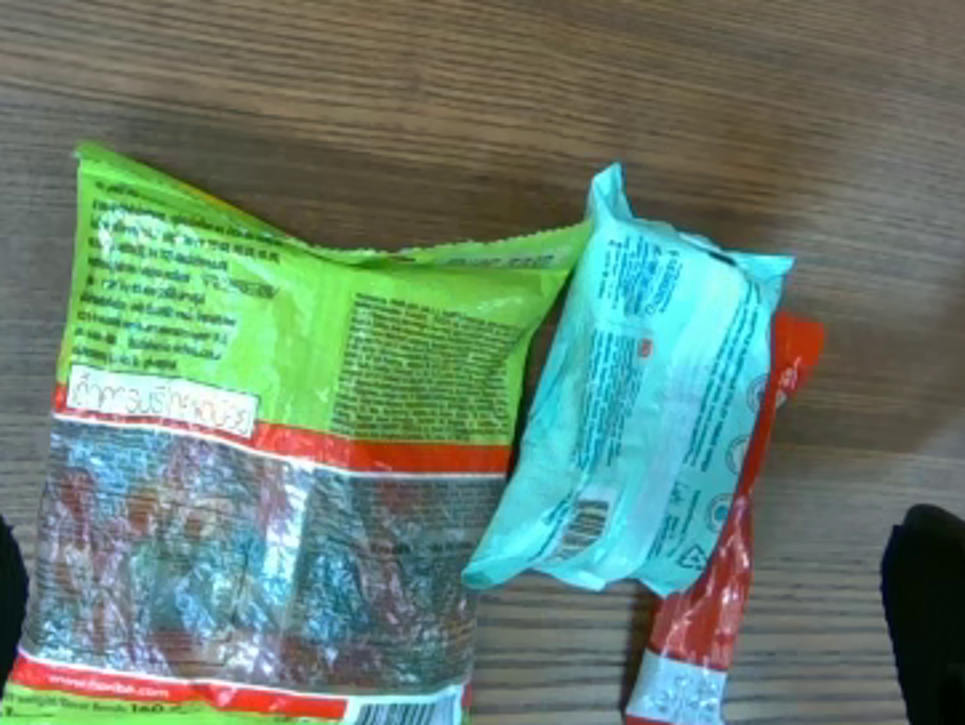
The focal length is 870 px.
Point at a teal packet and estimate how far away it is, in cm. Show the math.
Pixel: (643, 417)
Edge pixels: (581, 586), (696, 236)
Span in the image = sqrt((696 - 581)^2 + (586 - 236)^2) = 368 px
Actual span: about 11.0 cm
Depth = focal length * actual span / span in the image = 870 * 11.0 / 368 = 26.0 cm
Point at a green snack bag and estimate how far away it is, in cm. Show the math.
Pixel: (286, 395)
Edge pixels: (51, 437), (494, 500)
Span in the image = sqrt((494 - 51)^2 + (500 - 437)^2) = 447 px
Actual span: about 12.2 cm
Depth = focal length * actual span / span in the image = 870 * 12.2 / 447 = 23.7 cm
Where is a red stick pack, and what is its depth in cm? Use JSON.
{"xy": [697, 630], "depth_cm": 28.3}
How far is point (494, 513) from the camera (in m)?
0.249
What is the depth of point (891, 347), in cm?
31.6
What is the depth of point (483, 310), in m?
0.244
